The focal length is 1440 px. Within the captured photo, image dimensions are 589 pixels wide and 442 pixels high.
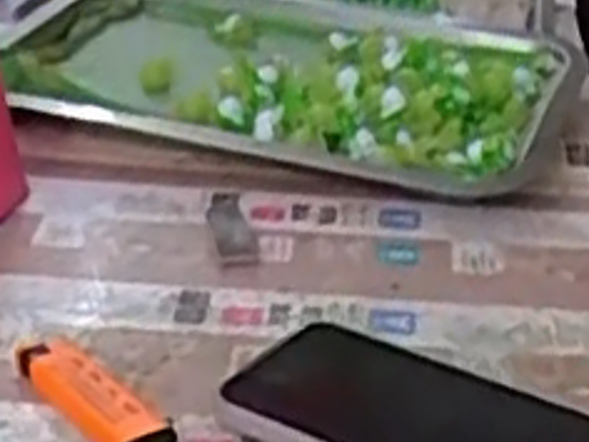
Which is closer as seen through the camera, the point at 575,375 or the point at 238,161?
the point at 575,375

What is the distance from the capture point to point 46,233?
676 mm

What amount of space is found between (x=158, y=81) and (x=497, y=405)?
35.5cm

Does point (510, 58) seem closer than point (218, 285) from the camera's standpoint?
No

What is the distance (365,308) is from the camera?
61.5 cm

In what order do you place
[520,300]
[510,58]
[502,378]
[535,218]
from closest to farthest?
[502,378]
[520,300]
[535,218]
[510,58]

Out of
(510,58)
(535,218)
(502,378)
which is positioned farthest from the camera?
(510,58)

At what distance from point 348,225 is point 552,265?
0.328ft

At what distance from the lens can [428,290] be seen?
63.2 centimetres

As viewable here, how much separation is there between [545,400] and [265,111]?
271 millimetres

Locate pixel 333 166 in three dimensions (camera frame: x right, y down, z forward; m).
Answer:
(0.019, -0.027, 0.721)

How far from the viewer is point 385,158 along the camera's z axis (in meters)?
0.719

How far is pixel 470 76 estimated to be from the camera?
2.594 ft

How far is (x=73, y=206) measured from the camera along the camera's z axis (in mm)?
707

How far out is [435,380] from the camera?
54.7 centimetres

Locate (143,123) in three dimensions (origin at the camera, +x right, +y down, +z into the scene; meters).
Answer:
(-0.079, -0.051, 0.758)

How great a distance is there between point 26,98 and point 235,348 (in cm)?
23.7

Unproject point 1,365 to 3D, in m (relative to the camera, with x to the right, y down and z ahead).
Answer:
(-0.116, 0.058, 0.572)

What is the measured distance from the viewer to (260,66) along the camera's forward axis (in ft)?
2.656

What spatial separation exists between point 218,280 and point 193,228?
0.048 m

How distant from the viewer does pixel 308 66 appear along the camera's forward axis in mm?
812

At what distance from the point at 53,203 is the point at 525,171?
23.3 cm

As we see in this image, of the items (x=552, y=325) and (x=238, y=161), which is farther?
(x=238, y=161)
